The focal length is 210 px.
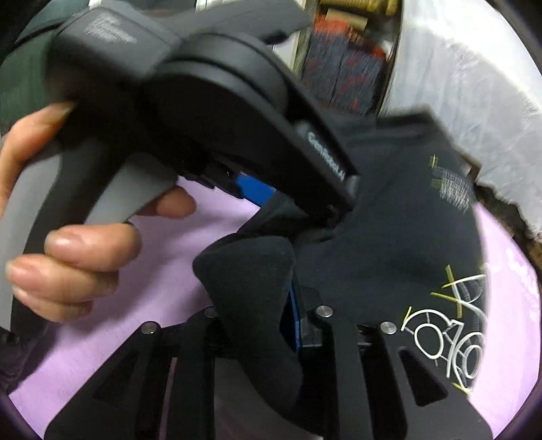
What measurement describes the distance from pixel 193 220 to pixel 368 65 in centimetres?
127.8

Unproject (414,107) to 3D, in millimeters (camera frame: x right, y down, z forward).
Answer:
(688, -542, 692)

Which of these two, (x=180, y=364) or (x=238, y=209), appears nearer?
(x=180, y=364)

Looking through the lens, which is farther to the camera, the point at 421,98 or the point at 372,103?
the point at 372,103

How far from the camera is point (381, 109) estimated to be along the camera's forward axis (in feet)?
2.982

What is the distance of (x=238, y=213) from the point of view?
244 millimetres

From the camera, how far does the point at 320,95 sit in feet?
3.755

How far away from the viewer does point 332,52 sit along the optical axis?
3.045 ft

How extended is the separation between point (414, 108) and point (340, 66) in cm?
54.6

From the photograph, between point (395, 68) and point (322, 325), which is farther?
point (395, 68)

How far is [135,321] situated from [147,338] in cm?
9.1

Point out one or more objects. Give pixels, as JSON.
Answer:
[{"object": "sweatshirt", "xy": [399, 243]}]

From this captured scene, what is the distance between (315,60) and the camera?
1.025m

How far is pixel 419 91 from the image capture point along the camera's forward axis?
2.071ft

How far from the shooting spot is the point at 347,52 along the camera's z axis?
0.876 metres

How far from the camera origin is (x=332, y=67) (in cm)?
99.2

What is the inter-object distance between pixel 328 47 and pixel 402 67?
0.539 m

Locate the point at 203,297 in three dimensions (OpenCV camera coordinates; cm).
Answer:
(-5.5, 6.4, 16.4)
